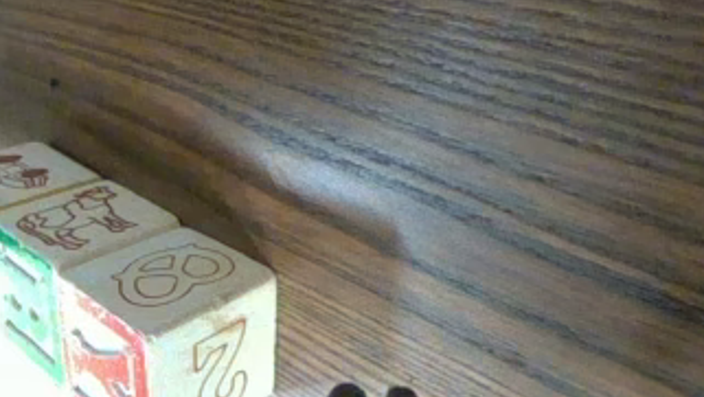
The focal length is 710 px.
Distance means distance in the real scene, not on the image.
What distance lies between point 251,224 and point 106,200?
0.135 feet

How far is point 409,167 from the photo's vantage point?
4.51 inches

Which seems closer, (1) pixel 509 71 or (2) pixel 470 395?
(1) pixel 509 71

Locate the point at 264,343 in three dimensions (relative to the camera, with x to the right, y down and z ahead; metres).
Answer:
(-0.018, 0.029, 0.146)

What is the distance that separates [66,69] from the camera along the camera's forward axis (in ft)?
0.578

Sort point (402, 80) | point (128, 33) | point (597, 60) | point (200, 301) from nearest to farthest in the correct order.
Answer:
point (597, 60) < point (402, 80) < point (200, 301) < point (128, 33)

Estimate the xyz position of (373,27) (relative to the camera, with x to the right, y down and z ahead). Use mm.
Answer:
(4, -27, 111)

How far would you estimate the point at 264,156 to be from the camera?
136 mm

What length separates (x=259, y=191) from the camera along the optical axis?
0.140 m

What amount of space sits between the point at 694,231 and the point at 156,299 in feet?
0.302

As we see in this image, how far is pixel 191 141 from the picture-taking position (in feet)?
0.494

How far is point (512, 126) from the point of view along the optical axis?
0.100 metres

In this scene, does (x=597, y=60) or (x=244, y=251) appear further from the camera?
(x=244, y=251)

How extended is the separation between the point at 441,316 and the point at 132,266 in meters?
0.063

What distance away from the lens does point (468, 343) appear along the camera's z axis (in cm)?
11.6

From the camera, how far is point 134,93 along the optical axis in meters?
0.159

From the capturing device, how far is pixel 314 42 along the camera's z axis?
12.0cm

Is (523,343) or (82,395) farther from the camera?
(82,395)

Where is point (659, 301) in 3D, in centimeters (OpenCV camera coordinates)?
(4.0, 1.3, 9.3)

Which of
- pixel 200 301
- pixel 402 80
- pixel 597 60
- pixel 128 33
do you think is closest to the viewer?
pixel 597 60

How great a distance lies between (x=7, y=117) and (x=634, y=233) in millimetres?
179

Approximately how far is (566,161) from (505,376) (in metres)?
0.038
